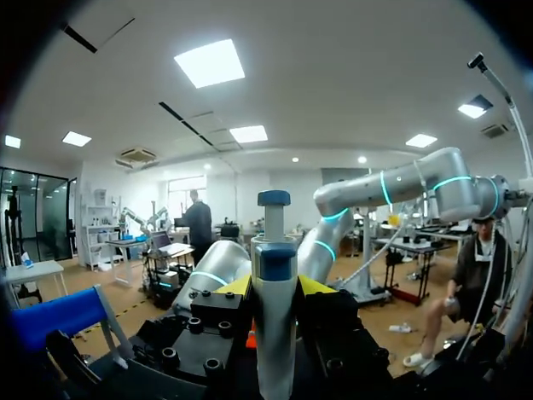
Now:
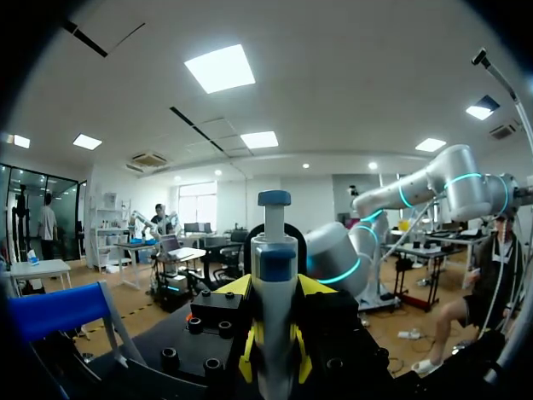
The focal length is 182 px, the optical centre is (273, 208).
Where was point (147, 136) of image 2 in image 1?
[136, 131]
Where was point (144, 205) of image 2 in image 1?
[134, 202]
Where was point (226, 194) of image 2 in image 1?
[215, 189]
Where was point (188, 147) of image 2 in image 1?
[176, 141]
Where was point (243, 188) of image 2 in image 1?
[232, 183]
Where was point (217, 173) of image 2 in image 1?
[207, 167]
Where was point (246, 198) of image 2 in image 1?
[236, 192]
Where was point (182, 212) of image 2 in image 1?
[171, 207]
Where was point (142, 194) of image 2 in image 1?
[132, 189]
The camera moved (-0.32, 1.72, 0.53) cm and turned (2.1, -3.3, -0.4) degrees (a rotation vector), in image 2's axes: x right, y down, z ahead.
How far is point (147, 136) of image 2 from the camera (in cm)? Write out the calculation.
Match in image 1: (136, 131)
Lens distortion: too large to triangulate
Depth ~ 238.1 cm
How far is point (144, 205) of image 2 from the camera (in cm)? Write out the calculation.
Match in image 1: (134, 202)
Lens distortion: too large to triangulate
Depth ~ 450.8 cm
